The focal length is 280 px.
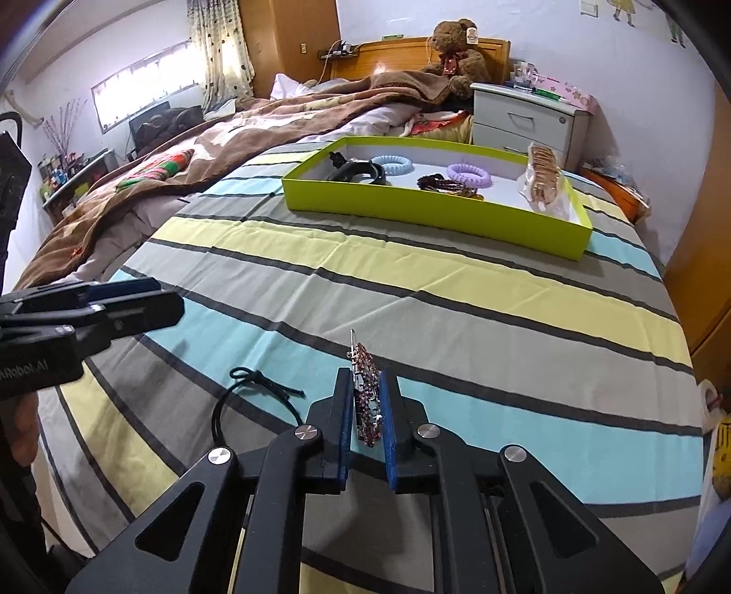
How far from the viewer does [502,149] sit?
83.3cm

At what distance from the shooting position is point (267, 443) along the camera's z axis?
119mm

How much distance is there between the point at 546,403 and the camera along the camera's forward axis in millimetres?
117

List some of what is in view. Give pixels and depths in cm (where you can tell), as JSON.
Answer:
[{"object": "clear bag", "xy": [542, 178]}, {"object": "grey nightstand", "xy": [526, 119], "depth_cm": 68.3}, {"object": "black headband", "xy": [360, 168], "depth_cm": 28.5}, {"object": "black hair tie", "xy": [247, 393]}, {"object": "lime-green tray", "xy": [434, 215], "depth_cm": 21.0}, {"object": "blue coil tie", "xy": [392, 163]}]

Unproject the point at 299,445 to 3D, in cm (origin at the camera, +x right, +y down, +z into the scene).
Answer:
(-1.8, 3.8, 7.0)

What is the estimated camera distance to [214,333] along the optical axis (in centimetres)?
16.8

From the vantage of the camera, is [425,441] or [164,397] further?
[164,397]

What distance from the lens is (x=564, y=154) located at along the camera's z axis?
2.160 feet

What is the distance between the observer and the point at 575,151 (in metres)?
0.710

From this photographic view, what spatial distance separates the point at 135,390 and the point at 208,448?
0.259 feet

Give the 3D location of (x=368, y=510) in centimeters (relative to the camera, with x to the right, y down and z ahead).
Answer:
(0.2, 8.6, 9.6)

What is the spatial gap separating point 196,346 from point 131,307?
69mm

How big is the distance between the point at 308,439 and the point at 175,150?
177.8 cm

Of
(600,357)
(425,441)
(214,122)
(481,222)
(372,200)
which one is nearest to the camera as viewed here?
(425,441)

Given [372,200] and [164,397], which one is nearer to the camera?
[164,397]

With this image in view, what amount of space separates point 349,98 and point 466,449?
1.263 meters

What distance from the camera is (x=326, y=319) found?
167 mm

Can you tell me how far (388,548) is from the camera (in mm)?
84
